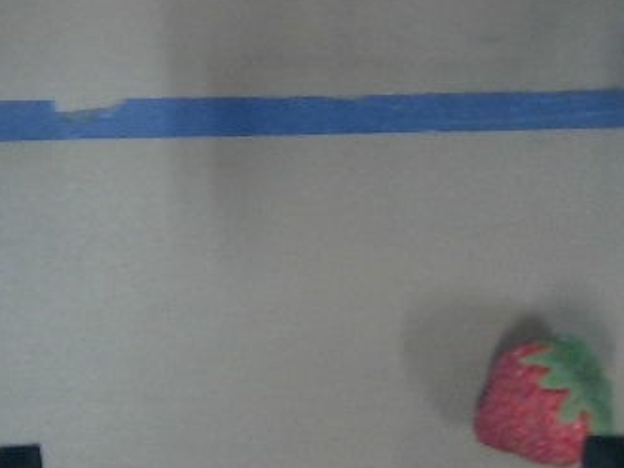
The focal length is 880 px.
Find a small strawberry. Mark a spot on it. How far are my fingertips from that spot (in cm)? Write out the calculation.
Where the fingertips would meet: at (306, 460), depth: about 16.0 cm
Small strawberry: at (547, 396), depth: about 21.3 cm
Ahead = object depth - fingertip depth = 21.3 - 16.0 = 5.3 cm
Right of the fingertips: about 6.2 cm
Down from the fingertips: about 0.4 cm
Total distance = sqrt(ahead^2 + right^2 + down^2) = sqrt(5.3^2 + 6.2^2 + 0.4^2) = 8.2 cm
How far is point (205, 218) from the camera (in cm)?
22.0
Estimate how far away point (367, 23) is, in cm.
21.2
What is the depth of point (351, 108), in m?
0.217
